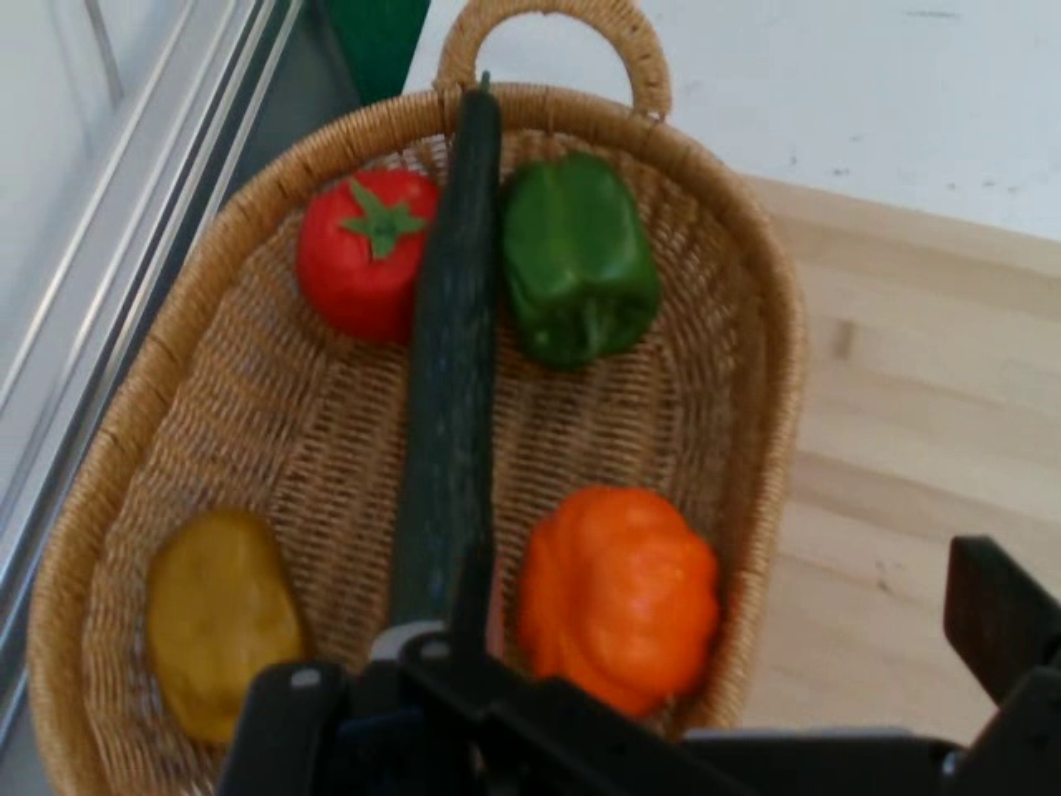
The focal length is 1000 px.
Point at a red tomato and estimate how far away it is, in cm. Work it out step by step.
Pixel: (362, 236)
Opposite edges: (345, 332), (378, 171)
Size in the image = √((378 - 345)² + (332 - 171)²) = 164 px
True size ≈ 7.3 cm
Depth = focal length × true size / size in the image = 1000 × 7.3 / 164 = 44.5 cm
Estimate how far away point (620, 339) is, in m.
0.446
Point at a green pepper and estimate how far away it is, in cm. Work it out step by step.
Pixel: (581, 272)
Opposite edges: (551, 161), (601, 355)
Size in the image = √((601 - 551)² + (355 - 161)²) = 200 px
True size ≈ 8.8 cm
Depth = focal length × true size / size in the image = 1000 × 8.8 / 200 = 44.0 cm
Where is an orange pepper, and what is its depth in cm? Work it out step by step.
Pixel: (617, 584)
Opposite edges: (523, 569), (715, 625)
Size in the image = √((715 - 523)² + (625 - 569)²) = 200 px
True size ≈ 7.4 cm
Depth = focal length × true size / size in the image = 1000 × 7.4 / 200 = 37.0 cm
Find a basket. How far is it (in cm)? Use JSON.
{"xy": [244, 407], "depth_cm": 45.9}
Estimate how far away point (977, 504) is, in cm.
42.6
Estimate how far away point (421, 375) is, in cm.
39.0
